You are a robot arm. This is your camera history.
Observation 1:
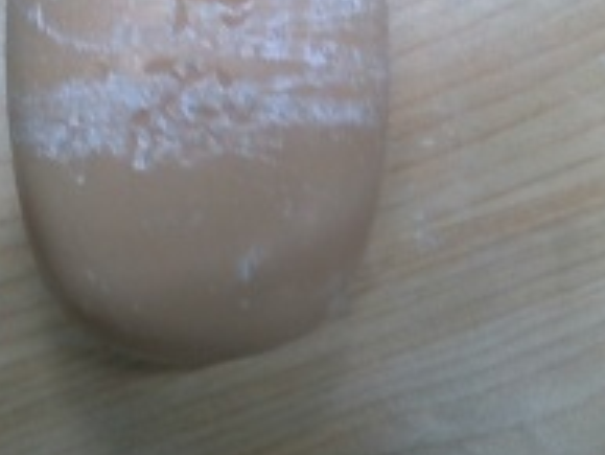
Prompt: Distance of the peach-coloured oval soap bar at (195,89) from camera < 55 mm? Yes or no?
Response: no

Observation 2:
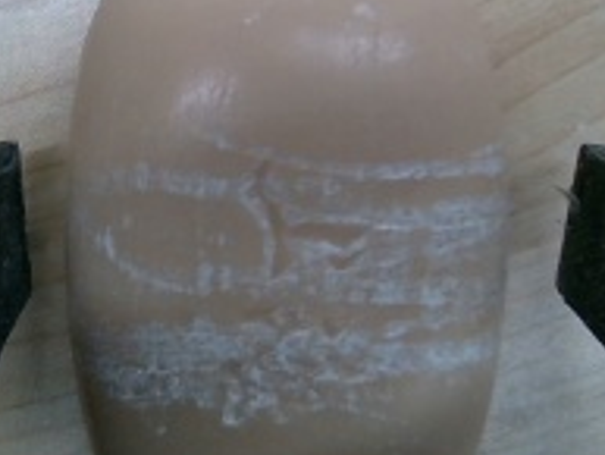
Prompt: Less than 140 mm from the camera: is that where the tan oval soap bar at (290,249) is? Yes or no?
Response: yes

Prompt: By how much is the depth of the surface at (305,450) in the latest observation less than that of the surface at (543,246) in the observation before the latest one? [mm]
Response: 48 mm

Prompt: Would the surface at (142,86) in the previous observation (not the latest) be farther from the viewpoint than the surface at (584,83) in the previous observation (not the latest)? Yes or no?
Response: no

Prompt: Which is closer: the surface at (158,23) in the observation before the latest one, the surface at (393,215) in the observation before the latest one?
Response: the surface at (158,23) in the observation before the latest one

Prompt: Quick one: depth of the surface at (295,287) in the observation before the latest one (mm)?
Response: 99 mm

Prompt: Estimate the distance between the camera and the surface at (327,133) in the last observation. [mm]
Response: 75 mm

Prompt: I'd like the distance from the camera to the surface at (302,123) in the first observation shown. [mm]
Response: 94 mm

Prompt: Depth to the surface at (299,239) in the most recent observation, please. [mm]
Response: 76 mm

